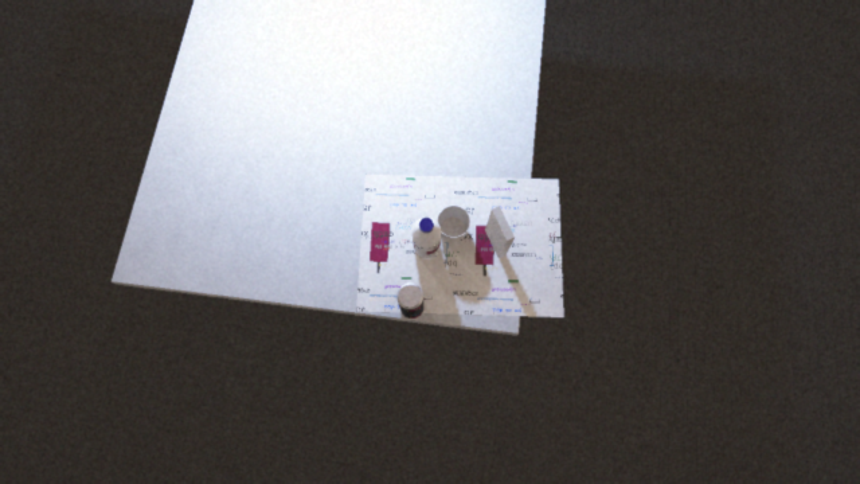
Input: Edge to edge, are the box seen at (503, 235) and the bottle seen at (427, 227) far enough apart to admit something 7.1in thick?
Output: nope
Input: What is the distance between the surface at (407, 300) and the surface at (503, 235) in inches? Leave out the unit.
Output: 9.2
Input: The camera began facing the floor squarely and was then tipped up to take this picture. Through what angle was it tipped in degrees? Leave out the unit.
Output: 16
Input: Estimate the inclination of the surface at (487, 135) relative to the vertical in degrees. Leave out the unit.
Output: 90
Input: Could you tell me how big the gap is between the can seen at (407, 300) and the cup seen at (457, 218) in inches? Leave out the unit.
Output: 5.4
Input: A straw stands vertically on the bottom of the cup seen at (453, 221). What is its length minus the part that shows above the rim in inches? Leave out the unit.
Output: 2.3
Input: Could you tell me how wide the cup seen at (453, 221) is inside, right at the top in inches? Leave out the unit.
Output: 2.8
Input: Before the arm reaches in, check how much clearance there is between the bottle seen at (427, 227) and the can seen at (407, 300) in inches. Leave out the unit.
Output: 3.4
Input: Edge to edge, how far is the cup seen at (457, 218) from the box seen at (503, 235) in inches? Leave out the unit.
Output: 1.4
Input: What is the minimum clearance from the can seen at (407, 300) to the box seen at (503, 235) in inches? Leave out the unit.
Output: 7.7
